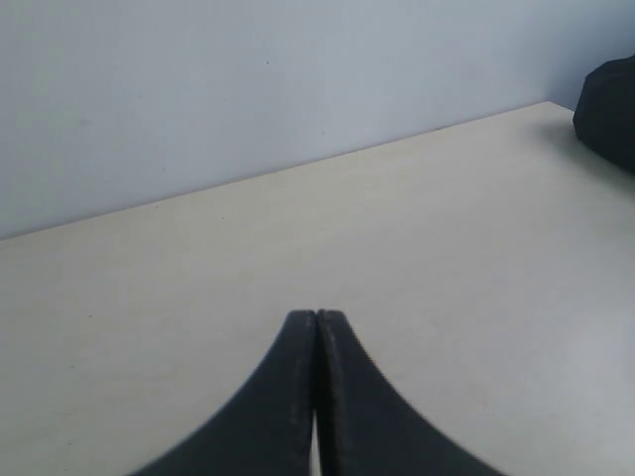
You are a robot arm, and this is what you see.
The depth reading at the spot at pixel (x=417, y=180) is 725 mm.
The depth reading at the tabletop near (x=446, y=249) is 594 mm.
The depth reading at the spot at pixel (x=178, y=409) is 409 mm.
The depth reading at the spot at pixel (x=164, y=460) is 60 mm.
